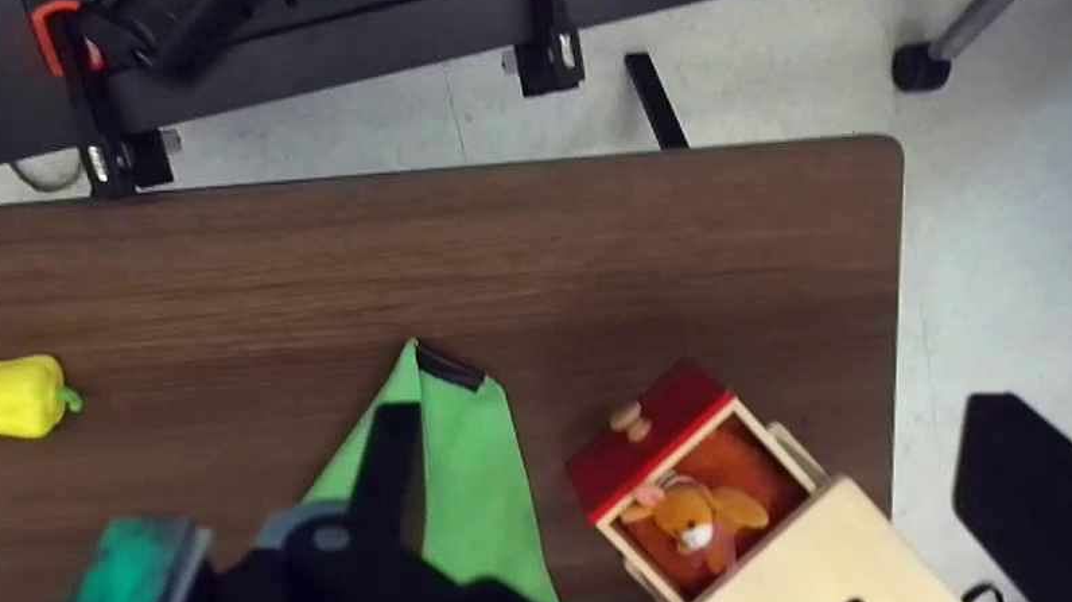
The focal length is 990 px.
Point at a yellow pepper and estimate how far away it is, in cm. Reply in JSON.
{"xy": [8, 396], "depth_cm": 57.8}
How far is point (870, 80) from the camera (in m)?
1.325
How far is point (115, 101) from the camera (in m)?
0.571
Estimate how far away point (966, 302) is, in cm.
142.5
